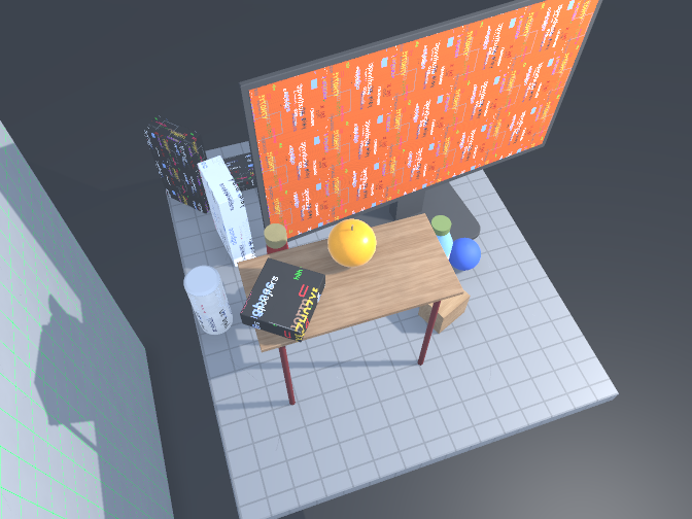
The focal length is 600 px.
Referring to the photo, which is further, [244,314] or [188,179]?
[188,179]

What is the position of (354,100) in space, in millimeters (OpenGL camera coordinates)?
(11, 209, -794)

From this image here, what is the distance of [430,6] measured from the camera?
268.4 cm

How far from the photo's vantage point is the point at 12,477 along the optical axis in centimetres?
69.8

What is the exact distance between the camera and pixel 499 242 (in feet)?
3.565

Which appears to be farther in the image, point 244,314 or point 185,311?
point 185,311

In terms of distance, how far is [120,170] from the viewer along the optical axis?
7.025 ft

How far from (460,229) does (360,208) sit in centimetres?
20.7

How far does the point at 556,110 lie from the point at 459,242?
281mm

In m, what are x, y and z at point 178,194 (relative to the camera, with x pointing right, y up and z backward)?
(-0.307, 0.120, -1.108)

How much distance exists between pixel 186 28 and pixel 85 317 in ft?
5.805

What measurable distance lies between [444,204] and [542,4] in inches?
15.82

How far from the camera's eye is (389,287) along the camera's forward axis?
0.763 metres

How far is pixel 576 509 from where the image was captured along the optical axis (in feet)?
5.027

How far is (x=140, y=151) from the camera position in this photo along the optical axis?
2191 mm

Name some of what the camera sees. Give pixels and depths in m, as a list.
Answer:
- monitor (411, 116): 0.871 m
- ball (464, 253): 1.010 m
- can (208, 299): 0.883 m
- box (283, 300): 0.721 m

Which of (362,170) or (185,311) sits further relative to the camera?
(185,311)

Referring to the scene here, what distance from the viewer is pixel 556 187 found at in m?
2.115
